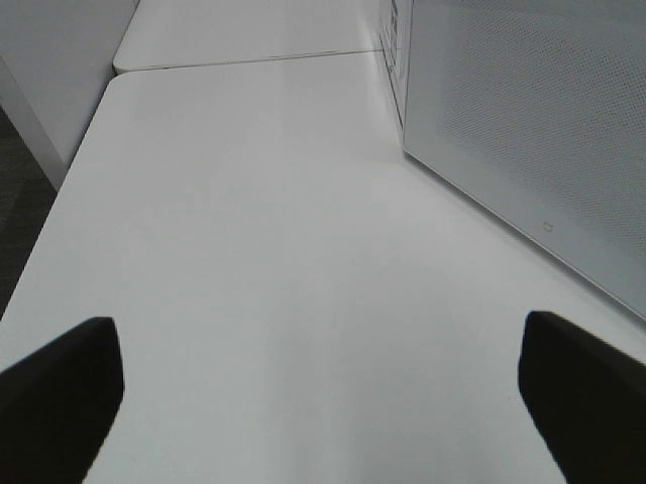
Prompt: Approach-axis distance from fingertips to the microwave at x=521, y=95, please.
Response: About 0.266m.

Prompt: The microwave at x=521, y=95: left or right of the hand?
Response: My answer: right.

